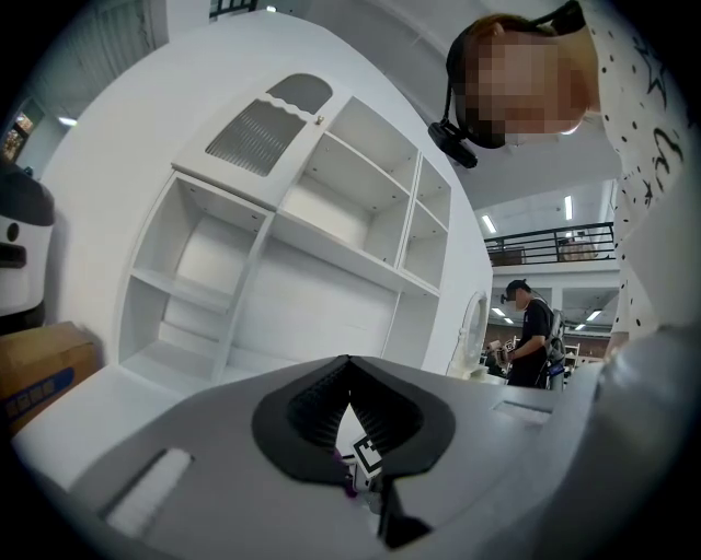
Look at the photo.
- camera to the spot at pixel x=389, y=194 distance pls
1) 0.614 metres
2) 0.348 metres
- 1
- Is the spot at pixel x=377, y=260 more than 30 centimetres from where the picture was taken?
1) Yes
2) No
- 1
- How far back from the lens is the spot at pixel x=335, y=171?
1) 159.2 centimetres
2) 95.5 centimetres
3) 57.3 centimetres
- 3
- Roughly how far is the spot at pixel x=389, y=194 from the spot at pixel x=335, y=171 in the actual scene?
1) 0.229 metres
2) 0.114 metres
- 1
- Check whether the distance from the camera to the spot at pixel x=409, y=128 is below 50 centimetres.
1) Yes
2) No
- 2
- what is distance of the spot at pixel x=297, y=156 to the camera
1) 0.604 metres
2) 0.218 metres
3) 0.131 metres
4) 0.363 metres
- 4
